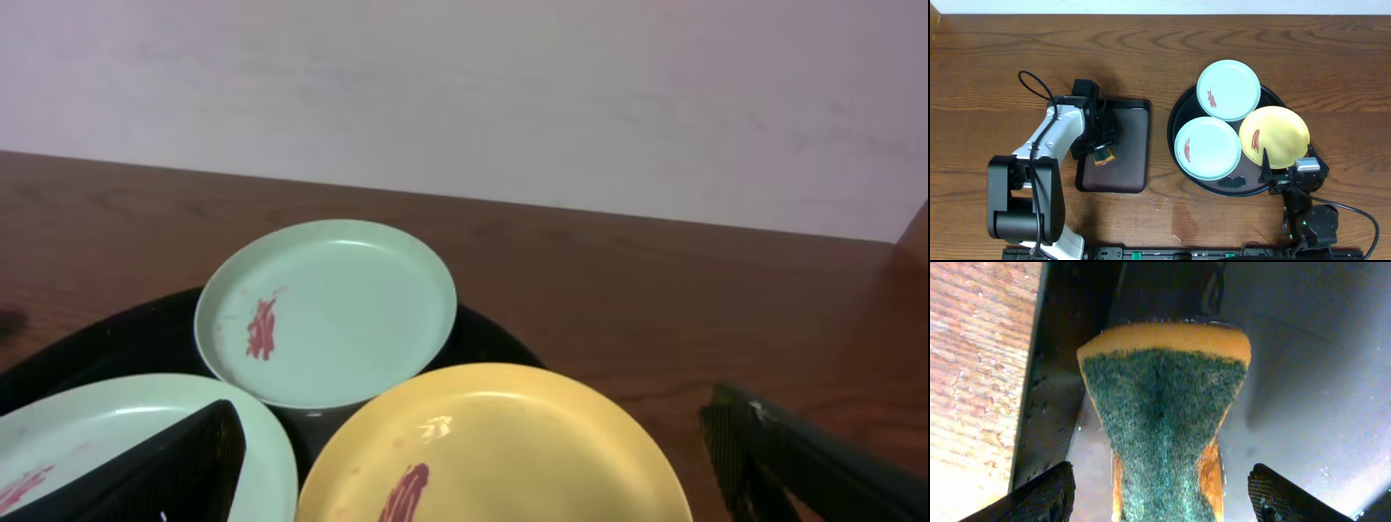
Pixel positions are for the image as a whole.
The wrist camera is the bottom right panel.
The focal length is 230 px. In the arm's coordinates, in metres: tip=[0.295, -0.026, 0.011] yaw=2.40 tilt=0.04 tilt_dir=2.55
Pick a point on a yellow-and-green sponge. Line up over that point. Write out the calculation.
Yellow-and-green sponge: at (1164, 413)
Spot straight below the gripper: (1160, 475)
Gap right in the image ≈ 0.002 m
Gap up in the image ≈ 0.035 m
Image right, in the arm's axes = (cos(yaw), sin(yaw)) = (cos(2.40), sin(2.40)) = (-0.737, 0.675)
Image up, in the arm's axes = (-sin(yaw), cos(yaw)) = (-0.675, -0.737)
Move = gap right × image right + gap up × image up = 0.002 × (-0.737, 0.675) + 0.035 × (-0.675, -0.737) = (-0.025, -0.024) m
New position = tip + move = (0.295, -0.026) + (-0.025, -0.024) = (0.270, -0.050) m
Length of the move = √((-0.025)² + (-0.024)²) = 0.035 m
Lined up already (within 0.02 m)? 0.035 ≥ 0.02, so no
